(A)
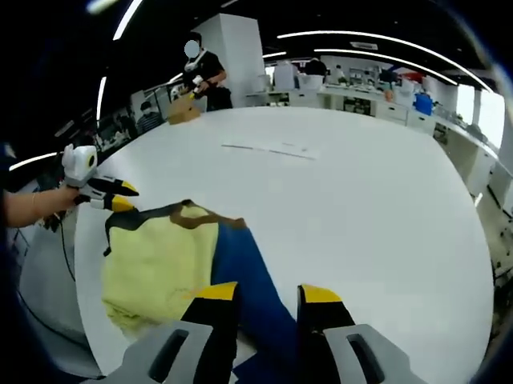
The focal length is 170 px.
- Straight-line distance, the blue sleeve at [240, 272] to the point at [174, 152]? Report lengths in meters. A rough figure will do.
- approximately 0.56 m
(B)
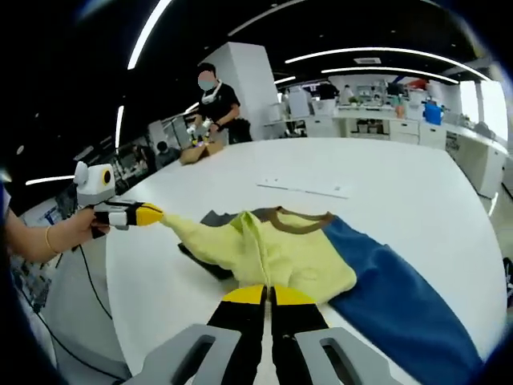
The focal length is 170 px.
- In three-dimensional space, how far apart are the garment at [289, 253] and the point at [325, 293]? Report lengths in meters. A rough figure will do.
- approximately 0.10 m
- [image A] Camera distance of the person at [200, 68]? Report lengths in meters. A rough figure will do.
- approximately 1.04 m
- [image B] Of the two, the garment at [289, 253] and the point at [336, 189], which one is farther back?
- the point at [336, 189]
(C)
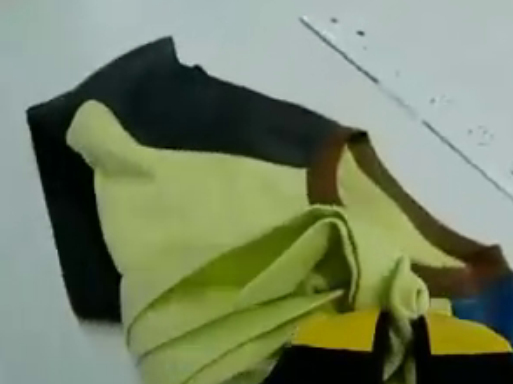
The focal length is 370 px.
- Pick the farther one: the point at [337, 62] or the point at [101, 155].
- the point at [337, 62]
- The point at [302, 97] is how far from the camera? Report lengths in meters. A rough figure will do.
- approximately 0.27 m
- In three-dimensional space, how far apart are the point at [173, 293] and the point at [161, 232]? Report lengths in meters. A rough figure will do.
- approximately 0.04 m
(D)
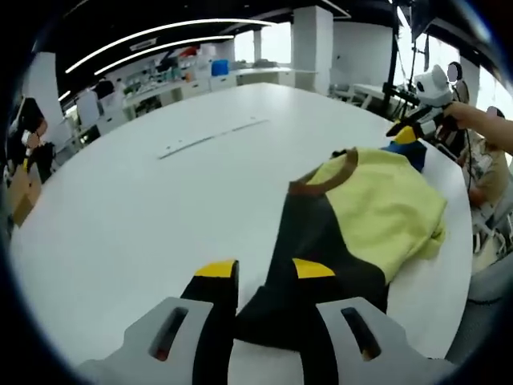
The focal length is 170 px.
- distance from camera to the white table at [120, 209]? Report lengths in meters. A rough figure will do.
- approximately 0.20 m
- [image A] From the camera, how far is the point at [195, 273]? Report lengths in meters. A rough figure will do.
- approximately 0.15 m
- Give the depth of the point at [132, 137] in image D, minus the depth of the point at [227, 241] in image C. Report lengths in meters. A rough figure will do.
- 0.24 m
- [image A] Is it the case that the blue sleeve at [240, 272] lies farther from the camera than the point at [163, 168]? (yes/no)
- no
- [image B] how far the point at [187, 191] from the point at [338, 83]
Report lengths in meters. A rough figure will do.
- approximately 6.84 m
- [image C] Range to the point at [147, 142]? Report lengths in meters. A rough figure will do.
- approximately 0.24 m
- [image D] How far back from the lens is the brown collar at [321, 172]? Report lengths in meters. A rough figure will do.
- approximately 0.23 m
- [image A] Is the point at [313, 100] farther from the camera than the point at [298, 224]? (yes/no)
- yes
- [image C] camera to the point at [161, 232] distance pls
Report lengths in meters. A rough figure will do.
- approximately 0.18 m
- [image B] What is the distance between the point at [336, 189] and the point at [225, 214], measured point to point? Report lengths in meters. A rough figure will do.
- approximately 0.30 m
